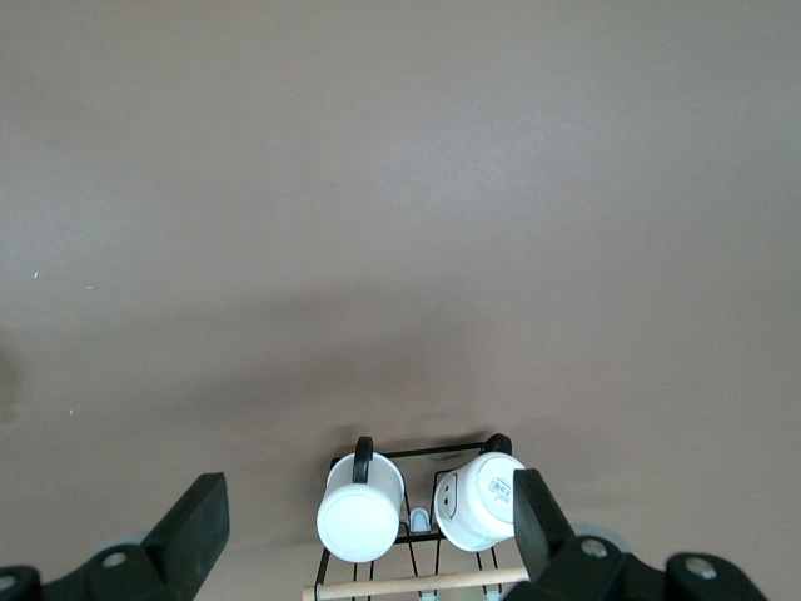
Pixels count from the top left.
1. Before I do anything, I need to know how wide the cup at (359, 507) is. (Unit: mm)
The true width of the cup at (359, 507) is 77 millimeters.
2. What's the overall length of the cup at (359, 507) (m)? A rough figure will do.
Based on the photo, the length of the cup at (359, 507) is estimated at 0.11 meters.
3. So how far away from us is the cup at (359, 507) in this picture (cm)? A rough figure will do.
The cup at (359, 507) has a depth from the camera of 49 centimeters.
